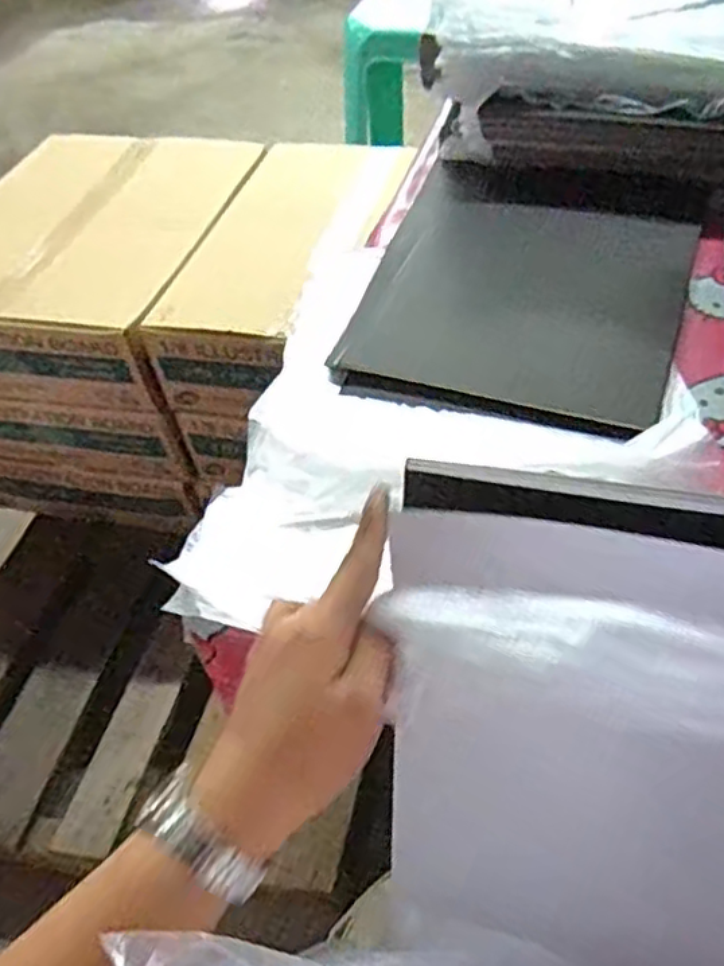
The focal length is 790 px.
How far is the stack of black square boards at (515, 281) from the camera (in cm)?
72.7
